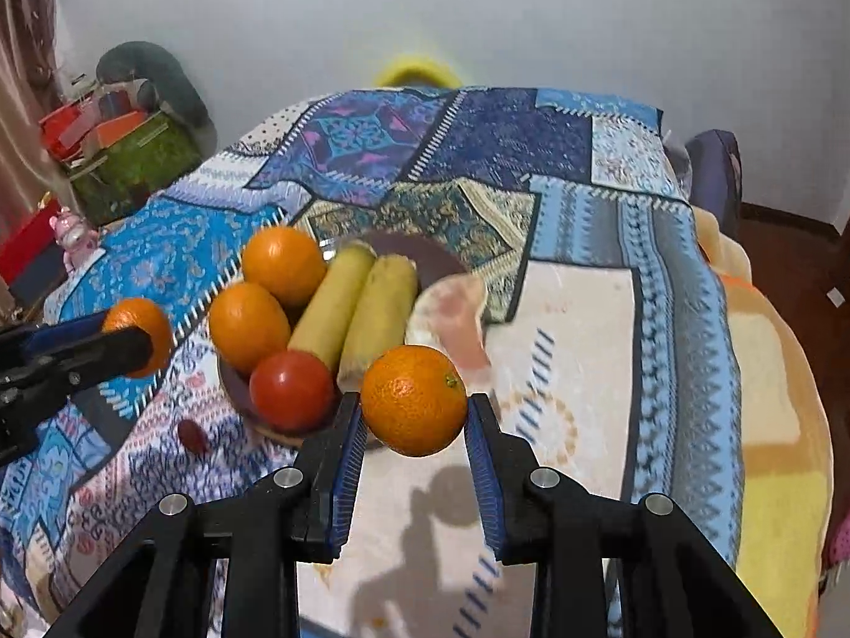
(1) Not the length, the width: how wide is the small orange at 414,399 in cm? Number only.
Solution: 3.1
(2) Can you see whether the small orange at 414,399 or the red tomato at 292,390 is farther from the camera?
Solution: red tomato
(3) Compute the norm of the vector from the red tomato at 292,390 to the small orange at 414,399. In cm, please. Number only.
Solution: 11.6
